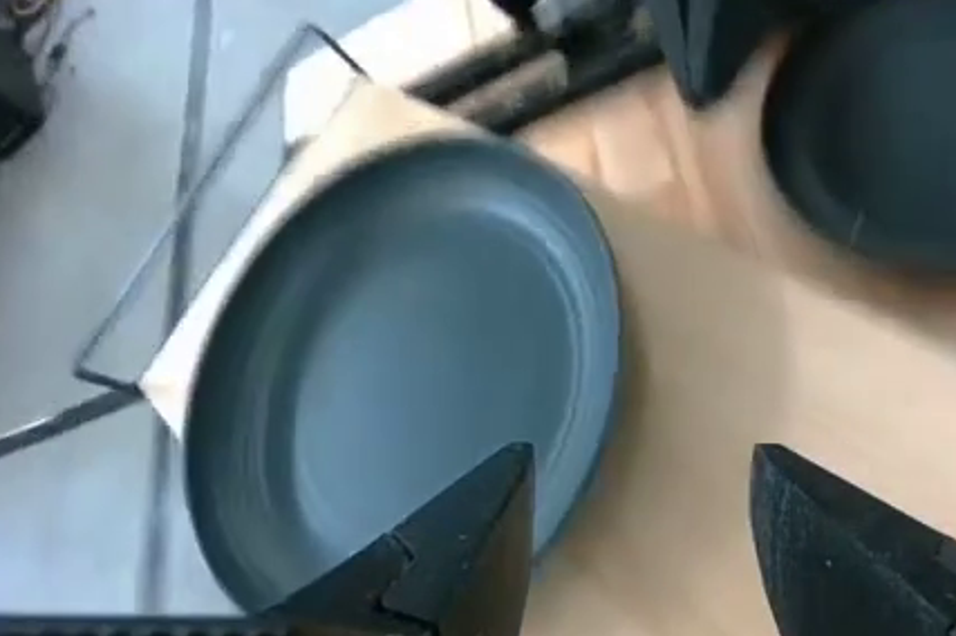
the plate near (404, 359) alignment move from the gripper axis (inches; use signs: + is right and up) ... [-3.1, -1.6]
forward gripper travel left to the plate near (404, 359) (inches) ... 6.3
